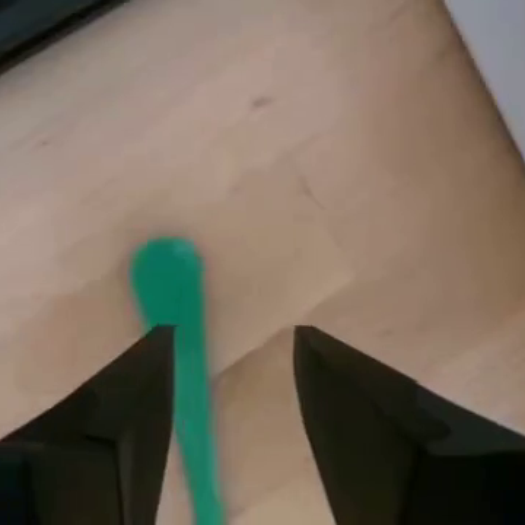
Q1. If the gripper were to line up with the teal handle @ (166,263), would it shift left or right?
A1. left

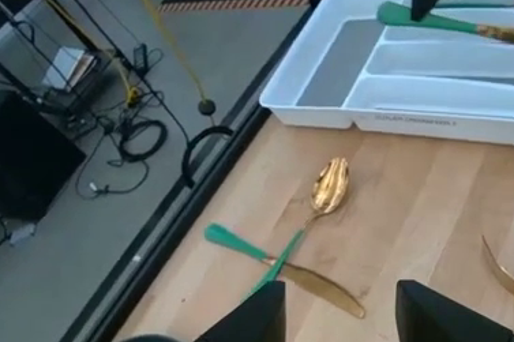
Q2. If the gripper were to line up with the teal handle @ (220,236), would it shift left or right?
A2. left

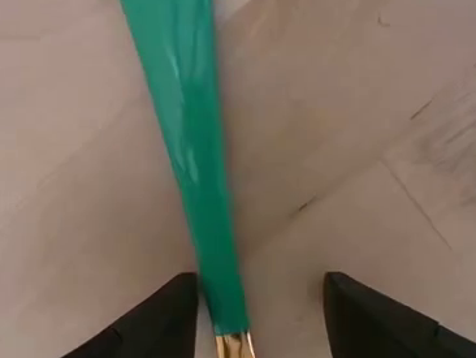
Q3. If the gripper were to line up with the teal handle @ (167,8), would it shift left or right?
A3. left

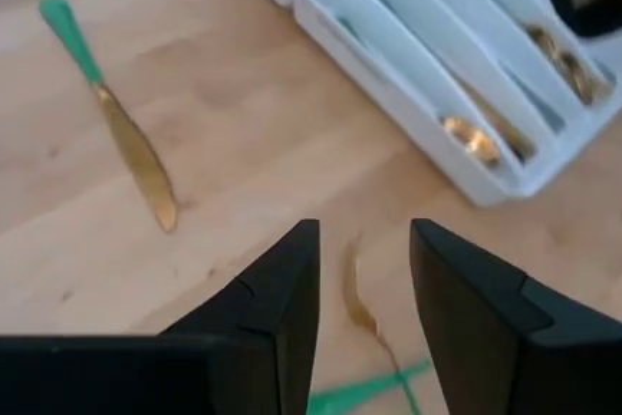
Q4. If the gripper were to line up with the teal handle @ (55,10), would it shift left or right?
A4. left

